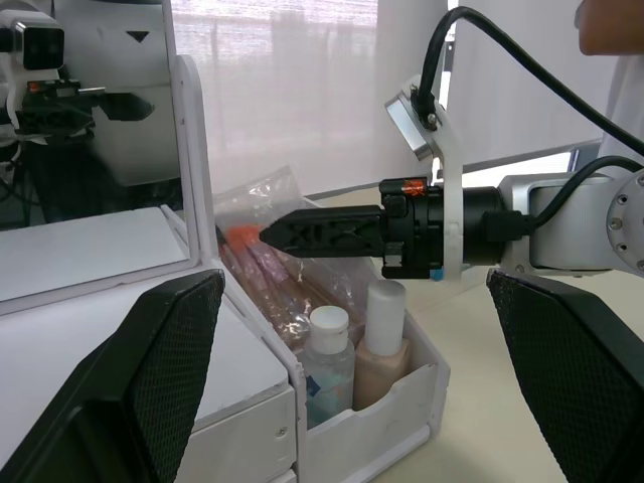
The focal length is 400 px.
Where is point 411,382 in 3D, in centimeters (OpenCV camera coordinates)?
(5.9, 9.3, 25.0)

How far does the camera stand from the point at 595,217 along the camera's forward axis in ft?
0.64

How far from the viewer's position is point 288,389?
0.18 metres

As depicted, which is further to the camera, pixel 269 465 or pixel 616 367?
pixel 269 465

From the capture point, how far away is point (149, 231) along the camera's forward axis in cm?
25.0

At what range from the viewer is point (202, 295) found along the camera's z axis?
0.281 ft

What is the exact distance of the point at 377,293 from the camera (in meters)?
0.24

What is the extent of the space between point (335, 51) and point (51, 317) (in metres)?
0.76

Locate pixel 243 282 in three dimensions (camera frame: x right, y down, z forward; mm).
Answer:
(-60, 36, 317)

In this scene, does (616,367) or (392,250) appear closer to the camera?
(616,367)

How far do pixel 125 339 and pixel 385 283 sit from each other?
192mm

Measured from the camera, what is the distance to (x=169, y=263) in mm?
256

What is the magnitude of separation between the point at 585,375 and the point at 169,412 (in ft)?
0.23

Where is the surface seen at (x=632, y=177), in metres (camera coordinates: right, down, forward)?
(0.149, -0.028, 0.183)

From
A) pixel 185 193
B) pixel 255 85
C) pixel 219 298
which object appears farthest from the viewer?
pixel 255 85

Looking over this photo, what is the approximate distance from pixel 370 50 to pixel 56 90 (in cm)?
78.6

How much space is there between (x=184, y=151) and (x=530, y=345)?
21.2 centimetres

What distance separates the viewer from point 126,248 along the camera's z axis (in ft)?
0.80

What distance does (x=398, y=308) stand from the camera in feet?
0.80

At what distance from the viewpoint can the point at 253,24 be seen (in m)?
0.72

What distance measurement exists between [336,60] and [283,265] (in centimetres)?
63.3

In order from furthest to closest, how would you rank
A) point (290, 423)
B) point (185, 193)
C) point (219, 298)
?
point (185, 193)
point (290, 423)
point (219, 298)

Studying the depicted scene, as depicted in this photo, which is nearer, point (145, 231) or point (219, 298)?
point (219, 298)
